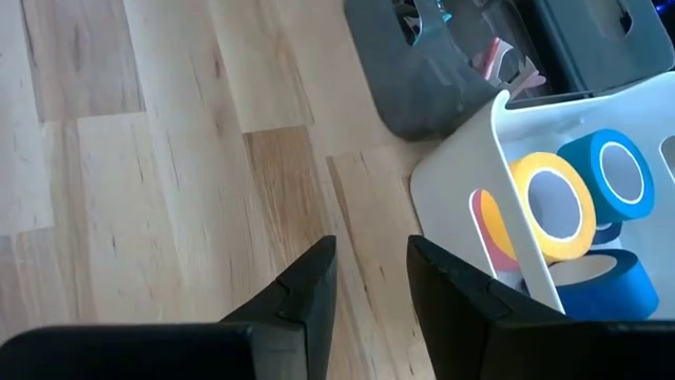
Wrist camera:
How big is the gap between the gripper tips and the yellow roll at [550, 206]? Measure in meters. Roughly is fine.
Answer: 0.13m
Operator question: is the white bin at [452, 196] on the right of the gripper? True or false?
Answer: true
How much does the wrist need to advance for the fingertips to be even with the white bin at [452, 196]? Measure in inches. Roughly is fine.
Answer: 3in
